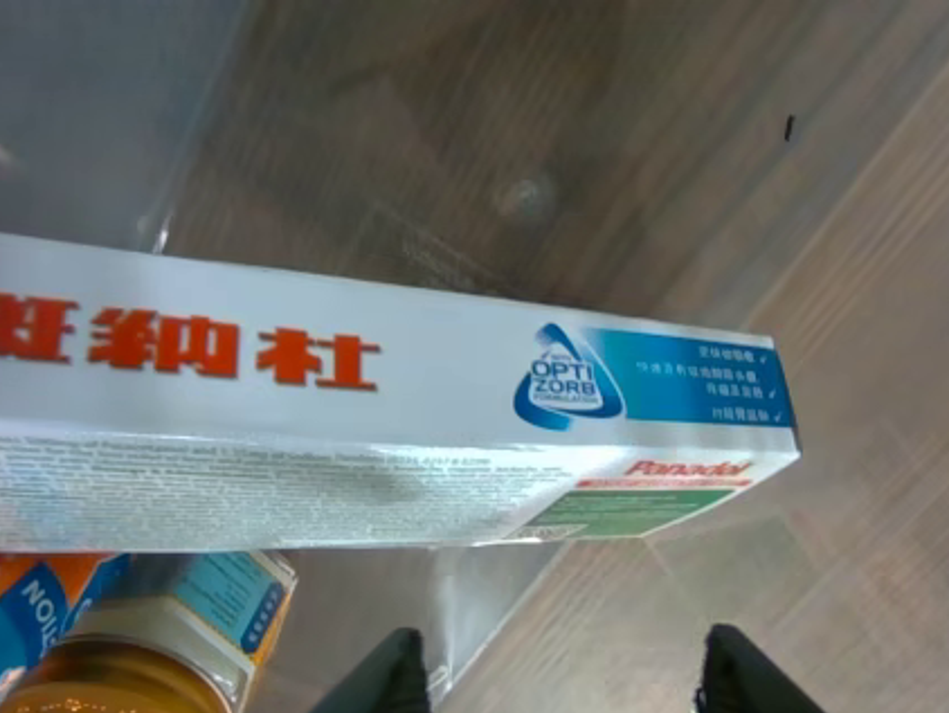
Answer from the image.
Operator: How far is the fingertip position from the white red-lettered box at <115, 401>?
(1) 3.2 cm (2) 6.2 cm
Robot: 2
